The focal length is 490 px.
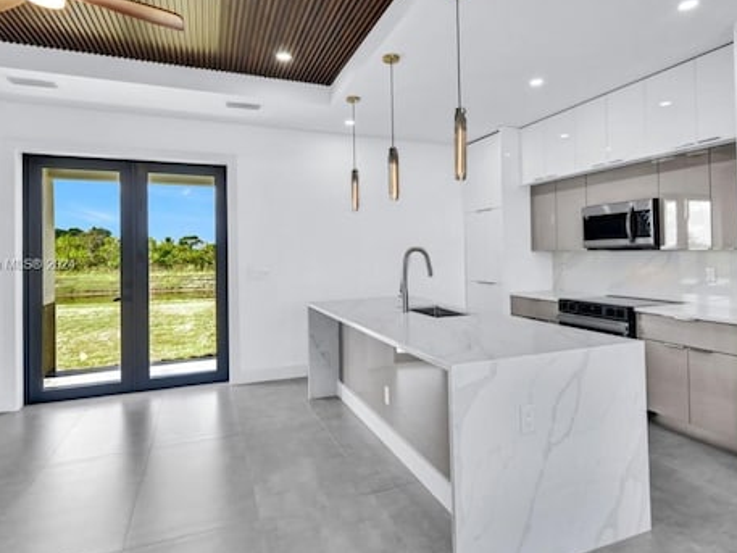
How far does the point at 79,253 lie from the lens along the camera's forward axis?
4.51 m

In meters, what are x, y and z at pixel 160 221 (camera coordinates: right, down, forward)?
(-1.97, -0.53, 4.74)

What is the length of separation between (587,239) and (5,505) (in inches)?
173

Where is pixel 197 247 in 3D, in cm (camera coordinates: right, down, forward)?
(-166, -29, 486)

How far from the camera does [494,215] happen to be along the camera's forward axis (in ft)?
16.5

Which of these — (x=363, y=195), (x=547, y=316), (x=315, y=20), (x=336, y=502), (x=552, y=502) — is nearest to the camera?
(x=552, y=502)

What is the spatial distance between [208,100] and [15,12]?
1357 millimetres

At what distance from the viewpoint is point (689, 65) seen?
318cm

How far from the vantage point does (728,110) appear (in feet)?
9.69

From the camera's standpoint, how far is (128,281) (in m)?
4.63

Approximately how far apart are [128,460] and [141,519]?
790 mm

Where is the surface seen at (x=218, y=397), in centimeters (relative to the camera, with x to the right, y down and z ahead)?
(-133, 108, 445)

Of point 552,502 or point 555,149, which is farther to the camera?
point 555,149

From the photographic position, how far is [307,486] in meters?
2.76

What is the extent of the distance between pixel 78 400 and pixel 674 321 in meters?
4.88

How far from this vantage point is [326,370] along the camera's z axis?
14.4 feet

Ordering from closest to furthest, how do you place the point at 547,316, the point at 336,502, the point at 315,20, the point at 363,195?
the point at 336,502 < the point at 315,20 < the point at 547,316 < the point at 363,195

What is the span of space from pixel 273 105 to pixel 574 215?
290cm

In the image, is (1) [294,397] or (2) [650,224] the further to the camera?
(1) [294,397]

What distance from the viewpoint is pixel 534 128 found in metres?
4.68

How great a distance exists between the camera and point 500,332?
2470 millimetres

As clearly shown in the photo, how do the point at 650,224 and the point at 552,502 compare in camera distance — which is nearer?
the point at 552,502

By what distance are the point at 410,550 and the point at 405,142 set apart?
170 inches
